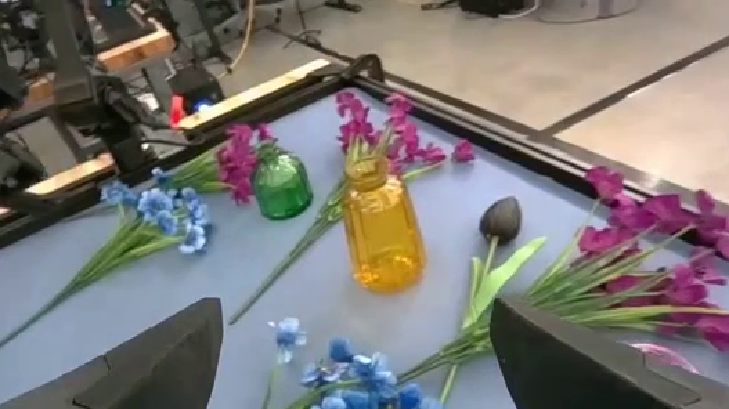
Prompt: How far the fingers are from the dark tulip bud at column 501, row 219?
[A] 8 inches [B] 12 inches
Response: B

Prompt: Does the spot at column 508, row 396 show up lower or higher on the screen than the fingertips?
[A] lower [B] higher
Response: A

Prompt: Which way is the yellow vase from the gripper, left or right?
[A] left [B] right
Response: B

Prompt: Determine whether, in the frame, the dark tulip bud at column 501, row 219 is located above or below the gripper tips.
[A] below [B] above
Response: B

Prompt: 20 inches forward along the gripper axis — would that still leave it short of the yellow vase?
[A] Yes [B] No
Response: B

